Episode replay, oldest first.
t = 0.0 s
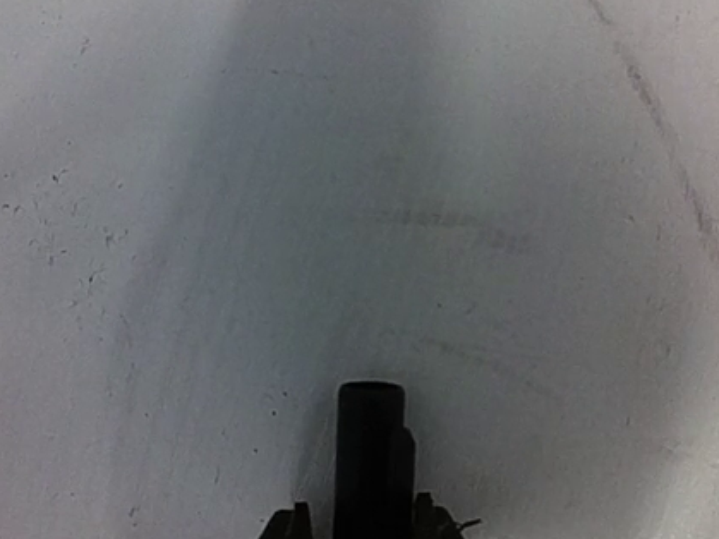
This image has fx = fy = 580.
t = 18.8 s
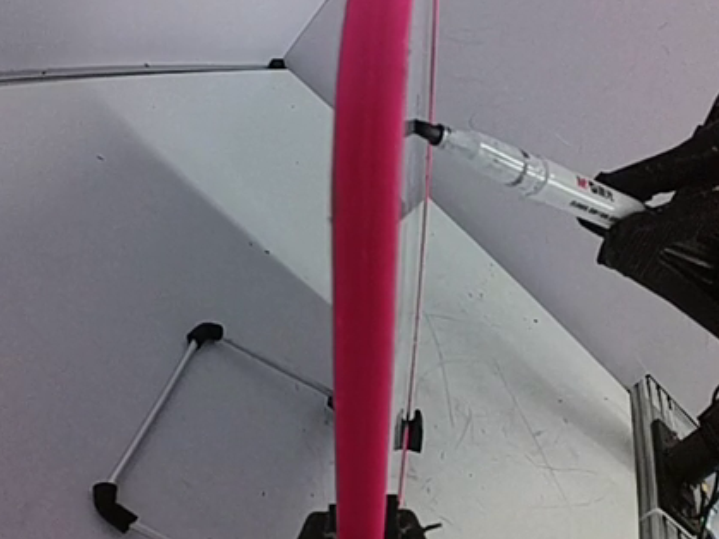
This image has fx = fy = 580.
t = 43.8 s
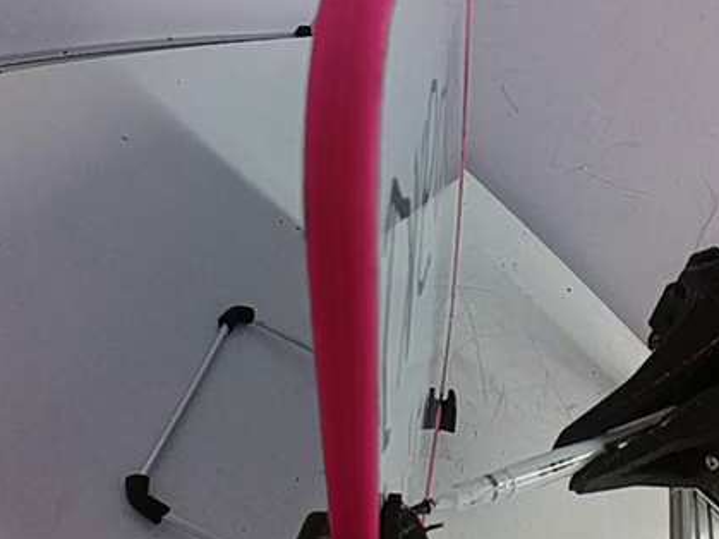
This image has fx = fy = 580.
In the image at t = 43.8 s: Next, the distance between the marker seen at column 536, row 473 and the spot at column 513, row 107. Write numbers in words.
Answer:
six hundred seventy-four millimetres
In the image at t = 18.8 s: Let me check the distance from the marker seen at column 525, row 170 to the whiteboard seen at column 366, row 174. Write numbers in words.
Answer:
eighty-one millimetres
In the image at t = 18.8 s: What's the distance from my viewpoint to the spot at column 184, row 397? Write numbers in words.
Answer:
three hundred twenty-six millimetres
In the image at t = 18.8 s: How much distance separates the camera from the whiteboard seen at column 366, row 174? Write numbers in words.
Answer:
fifty-three millimetres
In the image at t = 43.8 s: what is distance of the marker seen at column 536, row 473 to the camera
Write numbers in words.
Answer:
one hundred seventy-two millimetres
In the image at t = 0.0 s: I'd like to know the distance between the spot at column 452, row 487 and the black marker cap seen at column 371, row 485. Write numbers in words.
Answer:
seventeen millimetres
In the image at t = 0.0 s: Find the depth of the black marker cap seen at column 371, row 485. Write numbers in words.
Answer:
ninety-three millimetres
